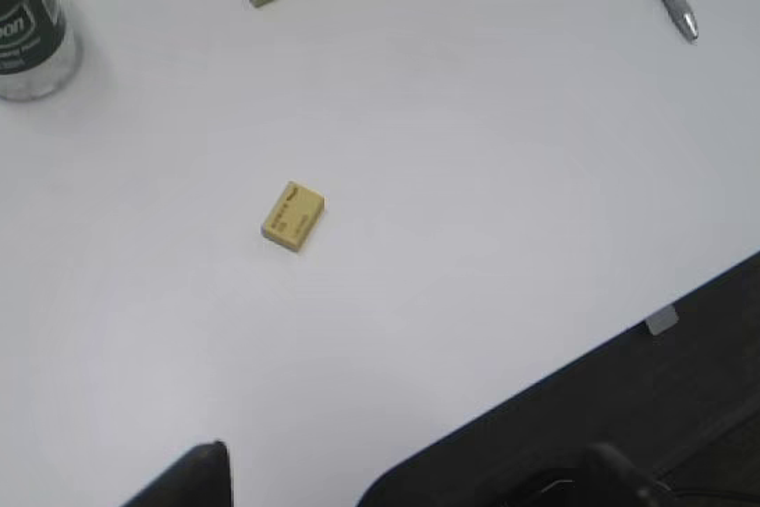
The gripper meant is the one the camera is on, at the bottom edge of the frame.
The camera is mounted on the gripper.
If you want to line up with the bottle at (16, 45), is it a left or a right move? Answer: left
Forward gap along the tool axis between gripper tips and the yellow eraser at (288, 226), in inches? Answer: 8.6 in
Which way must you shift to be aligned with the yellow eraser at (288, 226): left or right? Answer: left
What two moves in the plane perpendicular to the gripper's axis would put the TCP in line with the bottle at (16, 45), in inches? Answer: left: 7.0 in, up: 3.0 in
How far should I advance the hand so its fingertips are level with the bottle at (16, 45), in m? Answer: 0.245 m
